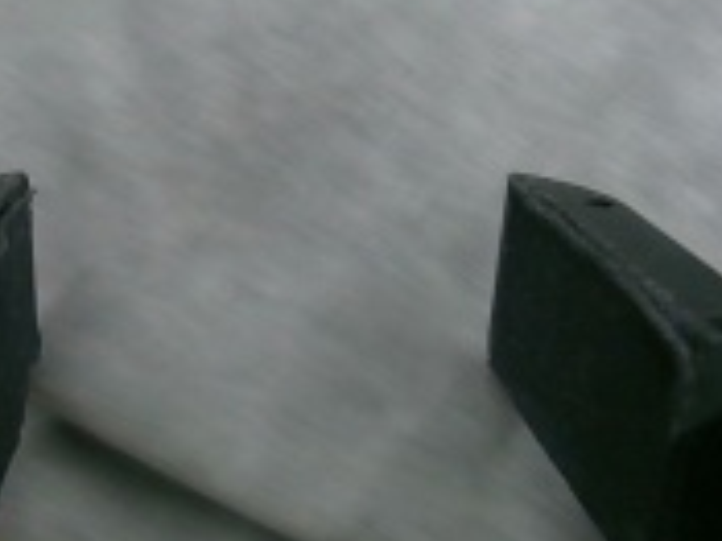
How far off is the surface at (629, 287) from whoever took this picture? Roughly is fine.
3 in

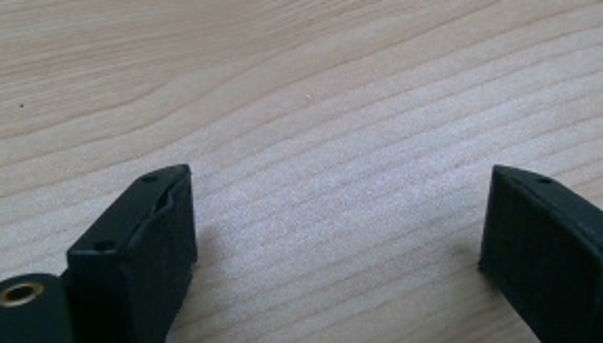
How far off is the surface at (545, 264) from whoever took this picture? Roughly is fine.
3 in

